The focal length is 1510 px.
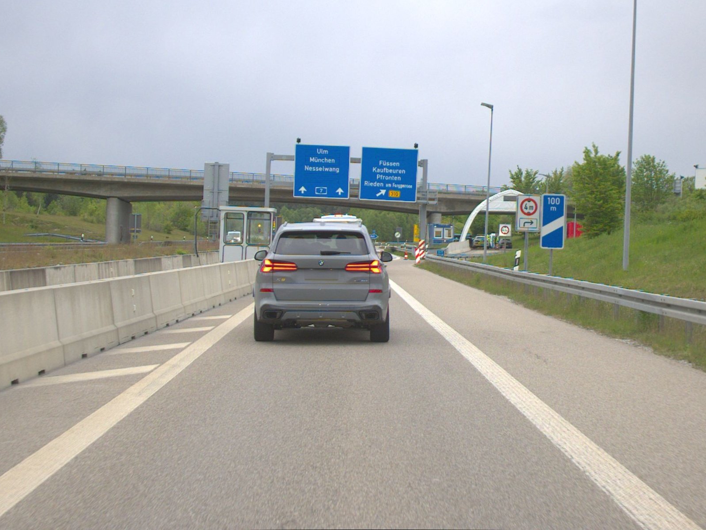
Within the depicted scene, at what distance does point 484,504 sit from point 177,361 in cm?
1020

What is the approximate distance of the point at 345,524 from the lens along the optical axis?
8.12 metres

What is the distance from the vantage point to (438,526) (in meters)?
8.09

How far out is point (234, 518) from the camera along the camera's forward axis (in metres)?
8.24

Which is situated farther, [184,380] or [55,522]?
[184,380]

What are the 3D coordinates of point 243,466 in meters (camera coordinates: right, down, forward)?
(-0.74, 1.34, 10.15)

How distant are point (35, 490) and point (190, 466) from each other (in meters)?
1.28

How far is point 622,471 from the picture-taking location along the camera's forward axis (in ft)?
33.1

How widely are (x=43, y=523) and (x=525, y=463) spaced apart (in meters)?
3.72

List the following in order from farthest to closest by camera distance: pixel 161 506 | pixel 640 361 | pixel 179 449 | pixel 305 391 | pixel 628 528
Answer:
pixel 640 361 → pixel 305 391 → pixel 179 449 → pixel 161 506 → pixel 628 528

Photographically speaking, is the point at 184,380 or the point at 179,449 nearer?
the point at 179,449

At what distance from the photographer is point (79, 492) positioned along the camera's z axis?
901 centimetres

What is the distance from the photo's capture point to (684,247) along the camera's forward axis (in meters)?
55.4

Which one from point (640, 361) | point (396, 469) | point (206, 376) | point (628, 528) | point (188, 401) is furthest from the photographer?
point (640, 361)

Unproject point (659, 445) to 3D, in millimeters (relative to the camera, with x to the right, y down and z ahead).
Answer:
(2312, 1351, 11383)

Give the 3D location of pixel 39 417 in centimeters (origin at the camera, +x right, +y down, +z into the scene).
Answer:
(-265, 128, 1278)

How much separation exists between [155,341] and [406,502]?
13553 millimetres

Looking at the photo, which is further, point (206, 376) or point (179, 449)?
point (206, 376)

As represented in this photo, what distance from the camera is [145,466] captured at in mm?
10128

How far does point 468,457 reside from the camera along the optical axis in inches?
421

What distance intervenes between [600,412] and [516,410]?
2.48 feet

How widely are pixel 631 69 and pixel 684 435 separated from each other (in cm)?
3052

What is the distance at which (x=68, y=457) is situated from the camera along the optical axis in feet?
34.3
